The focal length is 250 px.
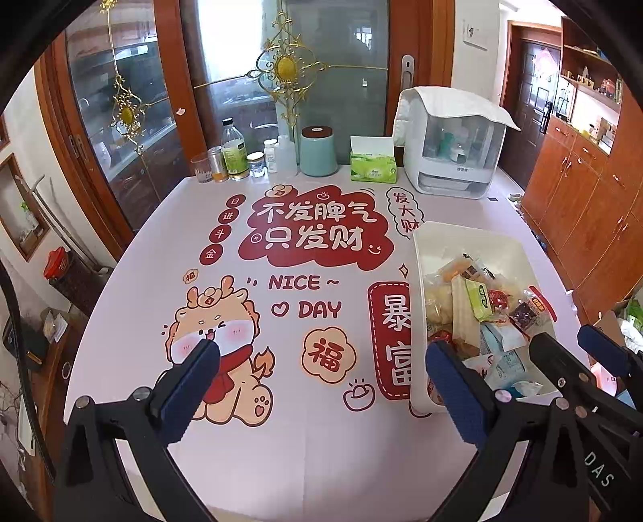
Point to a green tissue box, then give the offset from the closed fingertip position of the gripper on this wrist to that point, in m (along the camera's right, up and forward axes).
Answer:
[373,166], offset (0.149, 0.329, 0.502)

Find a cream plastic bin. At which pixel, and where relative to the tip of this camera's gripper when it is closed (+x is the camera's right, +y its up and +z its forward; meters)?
(474, 236), offset (0.301, 0.104, 0.279)

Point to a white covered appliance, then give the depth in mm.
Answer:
[454, 144], 508 mm

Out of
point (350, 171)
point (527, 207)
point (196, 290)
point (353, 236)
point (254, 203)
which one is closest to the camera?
point (196, 290)

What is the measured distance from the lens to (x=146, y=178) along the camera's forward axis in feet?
3.89

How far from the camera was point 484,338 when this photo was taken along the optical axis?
31.7 cm

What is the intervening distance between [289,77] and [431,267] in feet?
2.12

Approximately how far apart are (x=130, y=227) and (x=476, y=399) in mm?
1497

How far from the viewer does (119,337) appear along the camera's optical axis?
37.4cm

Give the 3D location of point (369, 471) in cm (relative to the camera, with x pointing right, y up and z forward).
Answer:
(6.5, -26.2, 24.1)

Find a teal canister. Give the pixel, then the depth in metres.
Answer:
[318,150], 0.632 metres

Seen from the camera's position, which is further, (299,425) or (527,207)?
(527,207)

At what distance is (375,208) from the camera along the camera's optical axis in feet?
1.93

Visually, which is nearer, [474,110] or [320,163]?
[474,110]

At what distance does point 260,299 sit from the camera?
42.9cm

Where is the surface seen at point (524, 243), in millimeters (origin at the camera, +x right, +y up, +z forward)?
(555, 79, 497)

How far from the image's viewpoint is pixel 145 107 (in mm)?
591

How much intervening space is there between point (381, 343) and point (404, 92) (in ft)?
2.02

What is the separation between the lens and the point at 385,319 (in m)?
0.39

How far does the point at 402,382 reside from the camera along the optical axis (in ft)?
1.06

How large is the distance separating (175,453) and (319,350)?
291 millimetres
